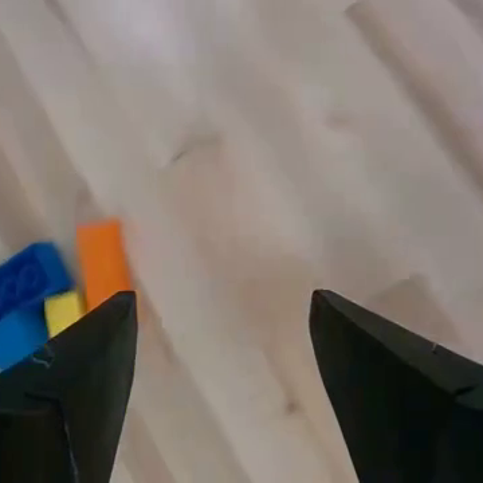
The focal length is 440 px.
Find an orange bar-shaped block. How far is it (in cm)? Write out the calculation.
Position in the image: (106, 279)
Opposite edges: (81, 267), (125, 259)
Apparent size = √((125 - 81)² + (267 - 259)²) = 45 px
Actual size ≈ 2.7 cm
Depth = focal length × actual size / apparent size = 440 × 2.7 / 45 = 26.4 cm
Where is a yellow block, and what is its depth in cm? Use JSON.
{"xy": [65, 310], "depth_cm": 26.6}
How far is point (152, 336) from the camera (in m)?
0.264
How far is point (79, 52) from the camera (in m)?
0.281
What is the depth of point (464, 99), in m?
0.211
